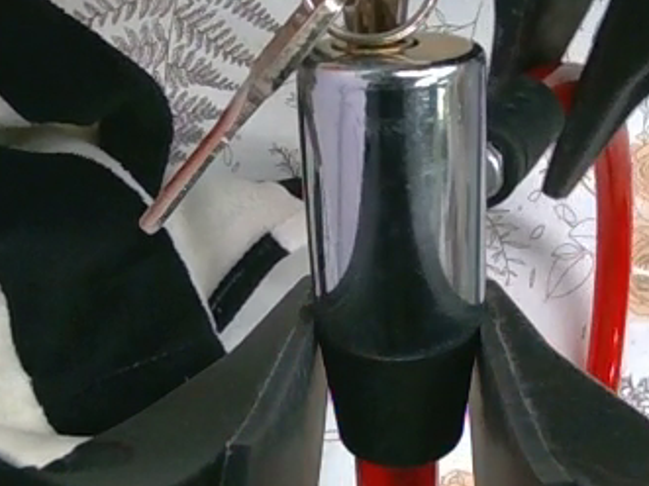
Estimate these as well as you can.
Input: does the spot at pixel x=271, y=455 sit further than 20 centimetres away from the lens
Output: No
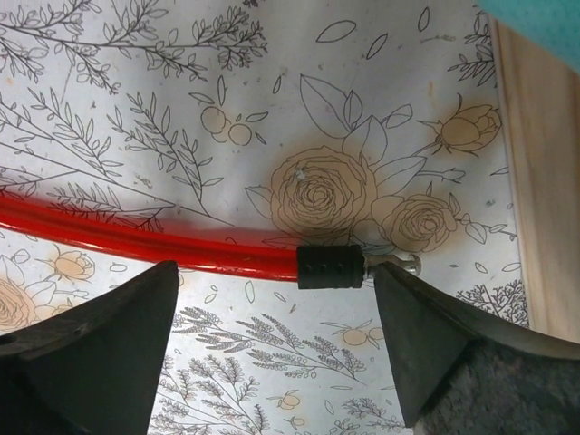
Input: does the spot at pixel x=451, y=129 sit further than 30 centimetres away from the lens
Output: No
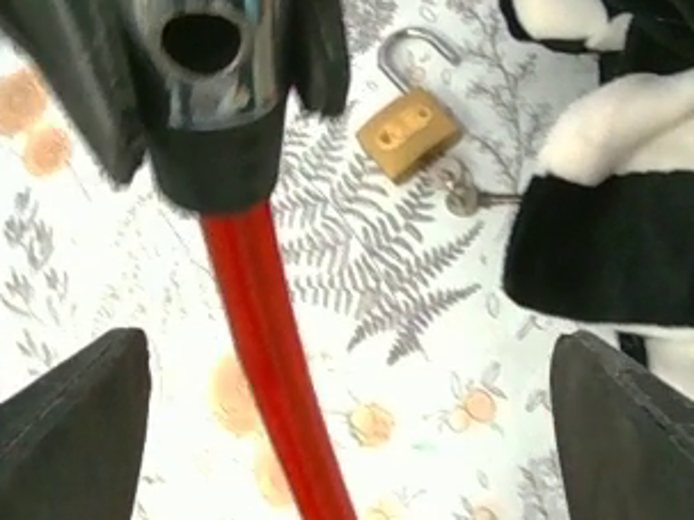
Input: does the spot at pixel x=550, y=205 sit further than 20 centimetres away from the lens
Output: Yes
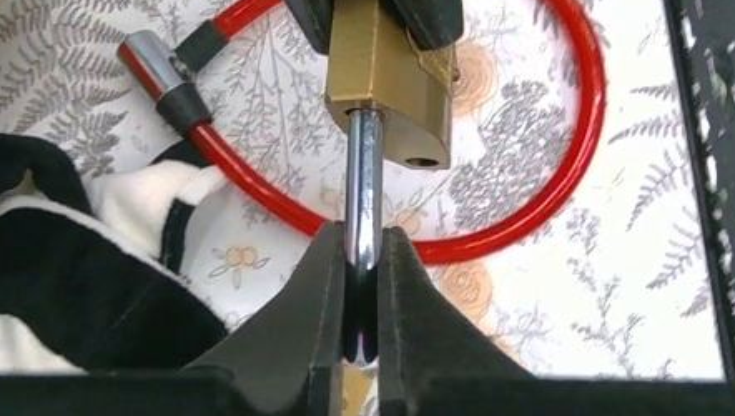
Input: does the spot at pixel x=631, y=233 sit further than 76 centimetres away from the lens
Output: No
